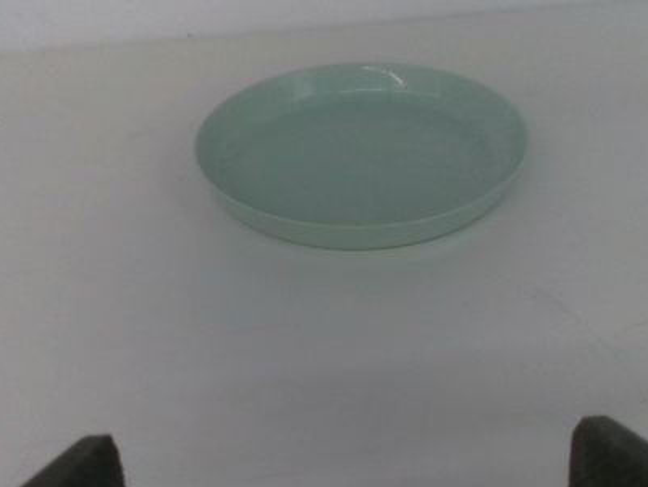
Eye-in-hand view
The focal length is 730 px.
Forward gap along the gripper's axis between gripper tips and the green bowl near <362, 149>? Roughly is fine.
roughly 34 centimetres
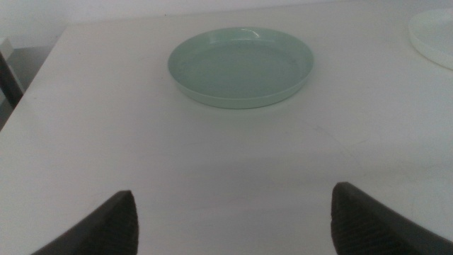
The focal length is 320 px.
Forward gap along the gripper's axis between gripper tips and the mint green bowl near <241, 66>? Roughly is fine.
roughly 33 centimetres
